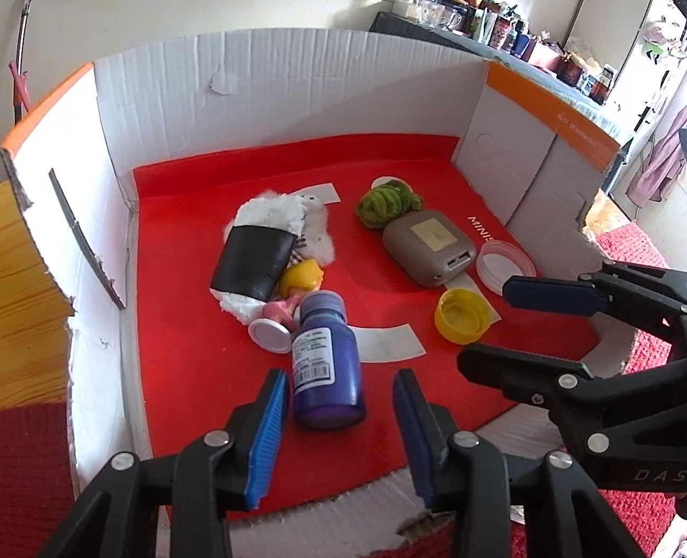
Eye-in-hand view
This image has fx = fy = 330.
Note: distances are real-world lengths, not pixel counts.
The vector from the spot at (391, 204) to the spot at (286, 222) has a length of 7.2 centimeters.
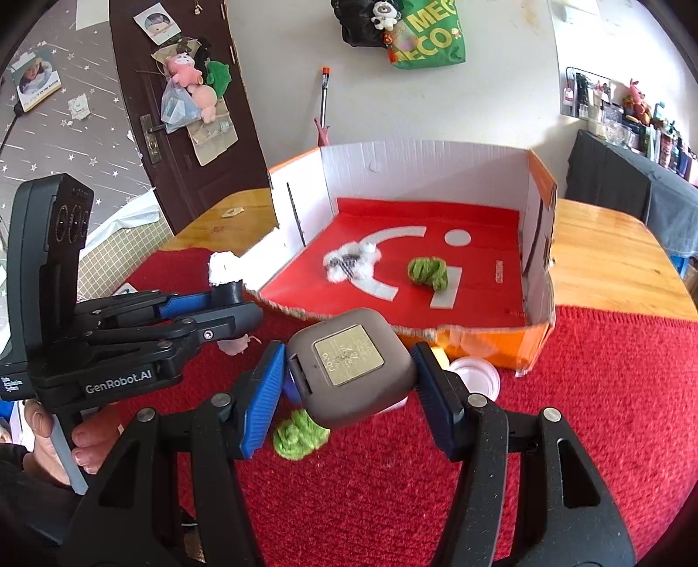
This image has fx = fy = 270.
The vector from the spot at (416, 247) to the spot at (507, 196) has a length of 13.0 centimeters.
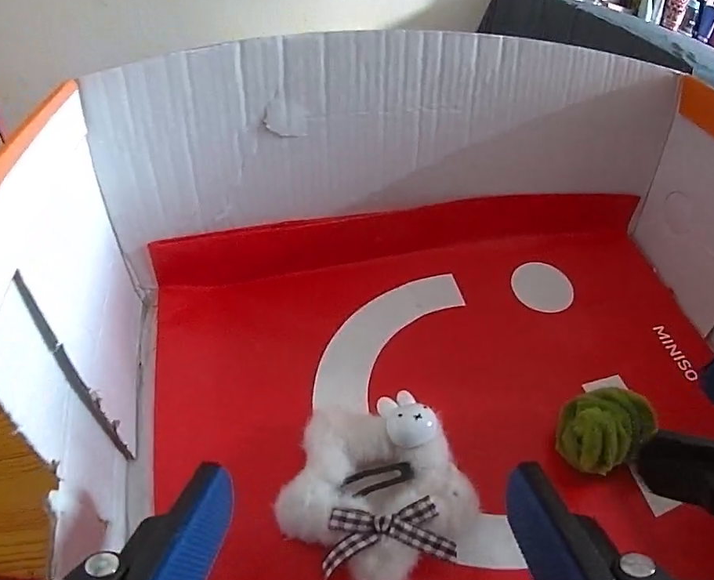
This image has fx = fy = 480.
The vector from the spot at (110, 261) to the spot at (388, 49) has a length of 13.6 centimeters.
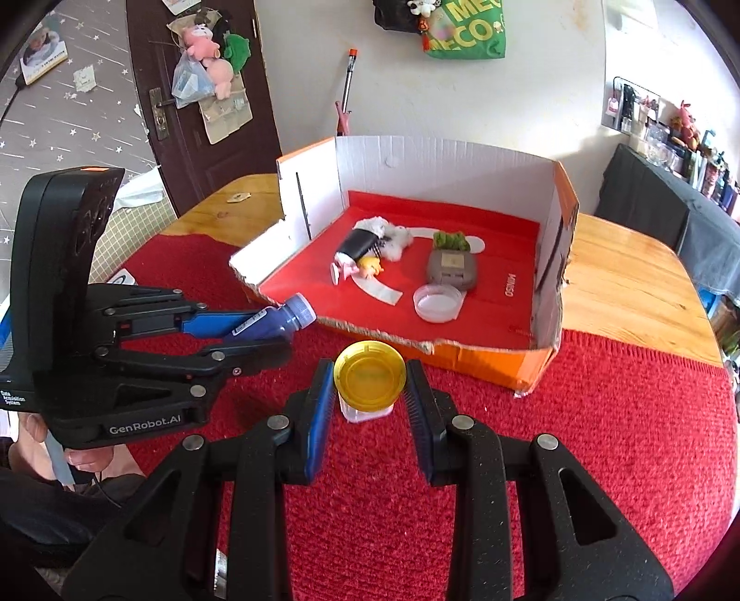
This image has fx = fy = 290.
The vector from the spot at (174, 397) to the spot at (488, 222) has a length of 33.4 centimeters.
